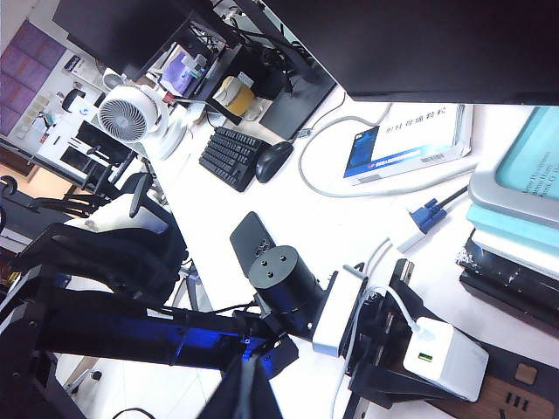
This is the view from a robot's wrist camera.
**With the gripper opened to 78 mm, will the charger seen at (x=441, y=353) fit between the fingers?**
Yes.

**Actual length of the charger seen at (x=441, y=353), please. I need it in mm.**
70 mm.

**Estimate how far from the lens the charger seen at (x=441, y=353) is. I need it in mm.**
308 mm.

